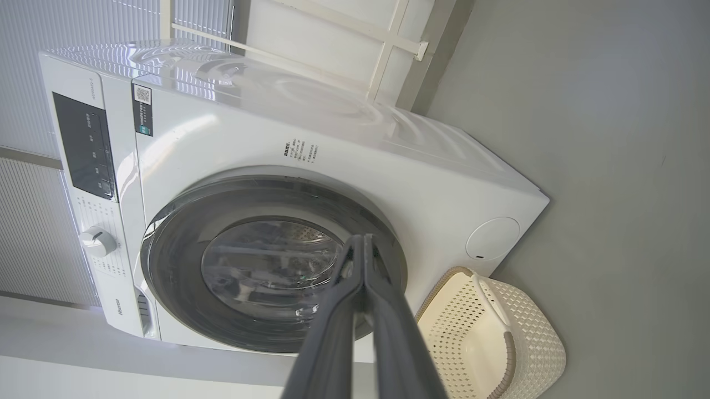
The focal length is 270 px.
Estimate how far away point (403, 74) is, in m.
1.137
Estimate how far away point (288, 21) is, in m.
1.023
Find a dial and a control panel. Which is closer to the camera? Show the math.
Dial: pixel (99, 241), depth ≈ 43.7 cm
Control panel: pixel (84, 143), depth ≈ 36.5 cm
Comparison: 36.5 < 43.7
Closer: control panel
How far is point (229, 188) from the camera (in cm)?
37.8
